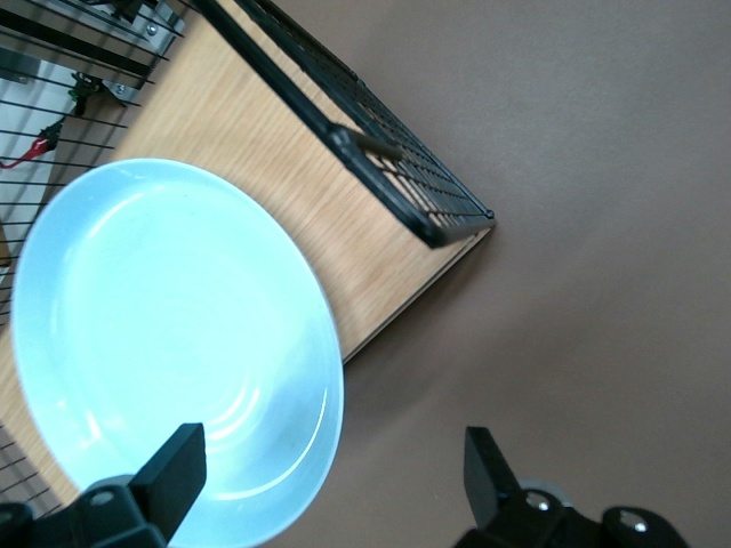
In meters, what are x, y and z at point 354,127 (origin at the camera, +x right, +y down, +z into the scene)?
(-0.005, -0.053, 0.158)

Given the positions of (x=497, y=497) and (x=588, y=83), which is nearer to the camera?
(x=497, y=497)

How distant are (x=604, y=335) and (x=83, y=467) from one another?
0.329 m

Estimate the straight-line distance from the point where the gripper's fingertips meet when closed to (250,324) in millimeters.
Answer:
72

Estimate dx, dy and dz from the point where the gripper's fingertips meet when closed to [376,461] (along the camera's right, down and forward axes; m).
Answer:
(0.018, 0.099, 0.213)

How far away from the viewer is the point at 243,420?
0.705 ft

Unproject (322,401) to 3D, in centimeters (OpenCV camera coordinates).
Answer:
(-2.0, 5.5, 19.3)

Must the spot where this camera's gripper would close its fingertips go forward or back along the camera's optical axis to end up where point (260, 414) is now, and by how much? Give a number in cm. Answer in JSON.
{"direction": "forward", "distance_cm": 4.7}

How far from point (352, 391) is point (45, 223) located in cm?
25.0

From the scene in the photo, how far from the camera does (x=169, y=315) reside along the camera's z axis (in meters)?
0.222

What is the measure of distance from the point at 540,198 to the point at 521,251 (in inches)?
1.55

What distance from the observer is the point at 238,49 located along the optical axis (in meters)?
0.092

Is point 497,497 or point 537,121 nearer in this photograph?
point 497,497

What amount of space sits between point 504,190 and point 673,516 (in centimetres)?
25.7

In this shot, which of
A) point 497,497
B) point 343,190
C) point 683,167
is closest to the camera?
point 497,497

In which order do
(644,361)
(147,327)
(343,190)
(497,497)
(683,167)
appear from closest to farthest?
(497,497)
(343,190)
(147,327)
(683,167)
(644,361)

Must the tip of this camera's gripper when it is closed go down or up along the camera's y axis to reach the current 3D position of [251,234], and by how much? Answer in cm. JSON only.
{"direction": "up", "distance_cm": 7.8}

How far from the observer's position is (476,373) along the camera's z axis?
338 millimetres

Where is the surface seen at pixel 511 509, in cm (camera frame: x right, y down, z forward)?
(3.3, 5.5, 10.3)

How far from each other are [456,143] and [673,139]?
136mm

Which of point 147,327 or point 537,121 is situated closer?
point 147,327

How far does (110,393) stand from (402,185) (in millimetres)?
215

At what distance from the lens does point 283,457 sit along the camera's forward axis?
8.08 inches

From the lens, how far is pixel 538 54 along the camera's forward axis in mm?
294

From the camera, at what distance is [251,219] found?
0.619 ft

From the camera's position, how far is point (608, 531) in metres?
0.095

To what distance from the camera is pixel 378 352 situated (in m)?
0.362
